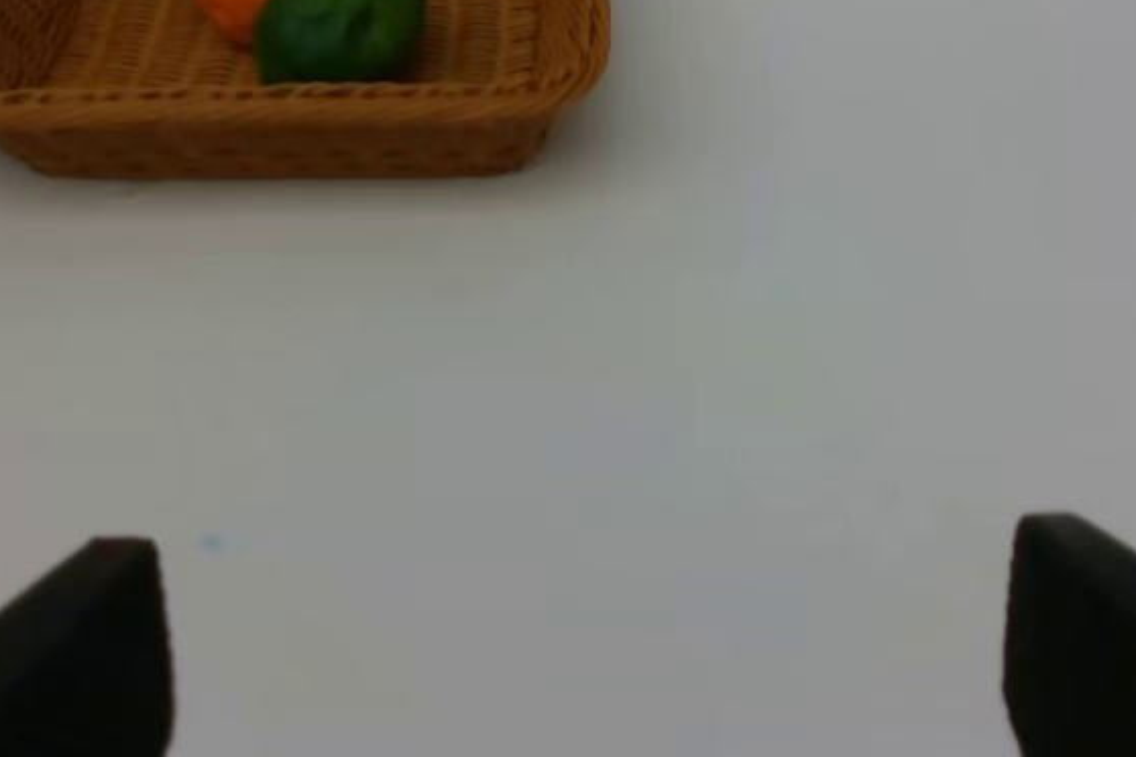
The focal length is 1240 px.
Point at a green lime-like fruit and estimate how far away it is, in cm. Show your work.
Location: (338, 19)
Endpoints: (260, 12), (423, 8)
Apparent size = sqrt((423 - 260)^2 + (12 - 8)^2) = 163 px
Real size ≈ 7.0 cm
Distance = focal length * real size / apparent size = 1240 * 7.0 / 163 = 53.3 cm
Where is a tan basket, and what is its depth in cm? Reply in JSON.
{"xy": [64, 43], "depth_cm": 62.1}
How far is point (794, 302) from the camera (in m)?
0.497
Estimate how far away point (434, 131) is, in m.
0.513
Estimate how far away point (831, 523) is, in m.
0.427
